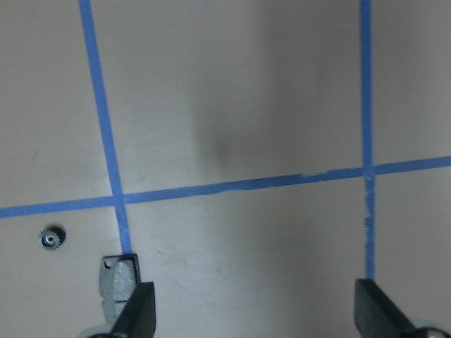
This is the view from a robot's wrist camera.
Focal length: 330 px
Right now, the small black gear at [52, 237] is 235 mm from the gripper tips.
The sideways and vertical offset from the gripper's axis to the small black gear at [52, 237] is 180 mm to the left and 24 mm down.
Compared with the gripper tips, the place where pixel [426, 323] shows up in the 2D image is lower.
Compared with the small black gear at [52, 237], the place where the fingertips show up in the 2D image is lower.
